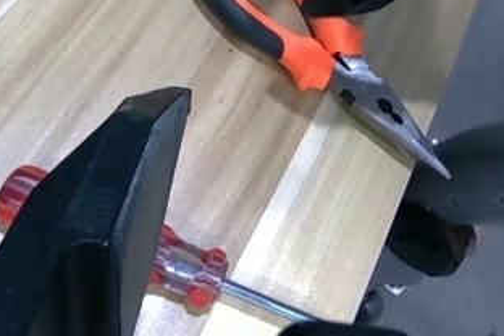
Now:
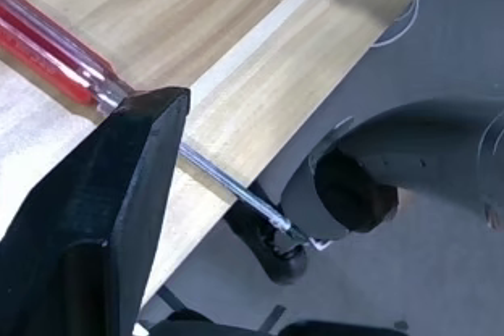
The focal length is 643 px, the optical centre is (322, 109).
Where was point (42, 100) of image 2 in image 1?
hidden
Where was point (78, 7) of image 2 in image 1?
hidden
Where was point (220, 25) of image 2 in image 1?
[270, 140]
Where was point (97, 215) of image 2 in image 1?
on the gripper
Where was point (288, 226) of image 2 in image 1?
out of view
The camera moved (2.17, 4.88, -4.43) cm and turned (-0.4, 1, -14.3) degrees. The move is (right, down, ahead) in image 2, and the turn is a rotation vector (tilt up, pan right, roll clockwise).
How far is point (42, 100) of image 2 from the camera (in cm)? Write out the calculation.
Same point in image 1: hidden, so can't triangulate
Depth by eye ≈ 27.9 cm
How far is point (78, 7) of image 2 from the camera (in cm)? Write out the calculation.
Same point in image 1: hidden, so can't triangulate
Depth by eye ≈ 30.2 cm
